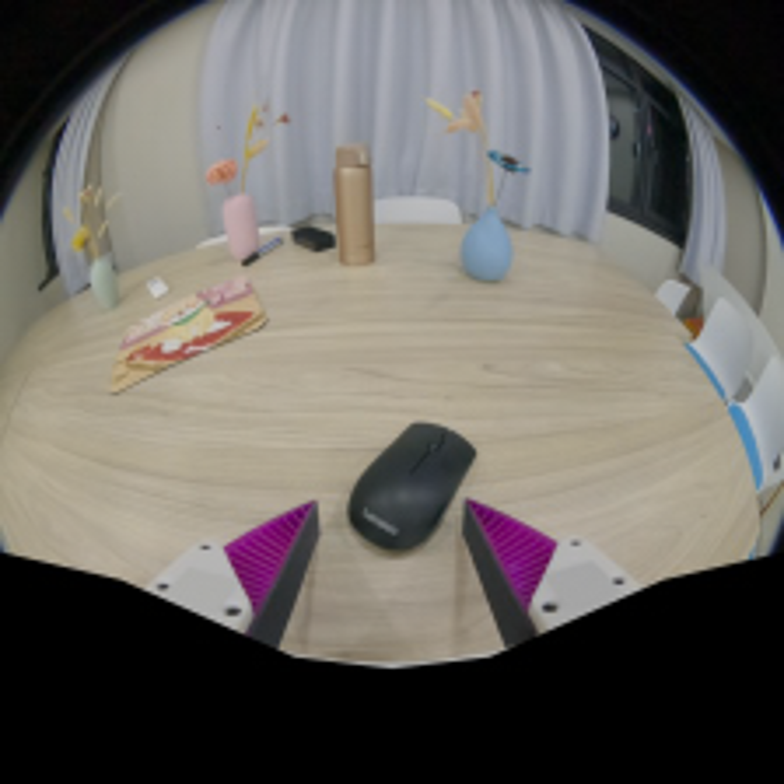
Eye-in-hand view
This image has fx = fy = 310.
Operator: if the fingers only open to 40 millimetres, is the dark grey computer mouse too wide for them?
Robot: yep
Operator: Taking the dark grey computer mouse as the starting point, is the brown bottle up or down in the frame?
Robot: up
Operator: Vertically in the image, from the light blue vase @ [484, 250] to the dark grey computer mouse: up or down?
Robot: down
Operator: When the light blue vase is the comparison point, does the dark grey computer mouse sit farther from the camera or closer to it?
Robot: closer
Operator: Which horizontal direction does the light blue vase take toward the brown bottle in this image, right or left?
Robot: left
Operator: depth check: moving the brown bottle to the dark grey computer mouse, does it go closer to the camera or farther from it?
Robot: closer
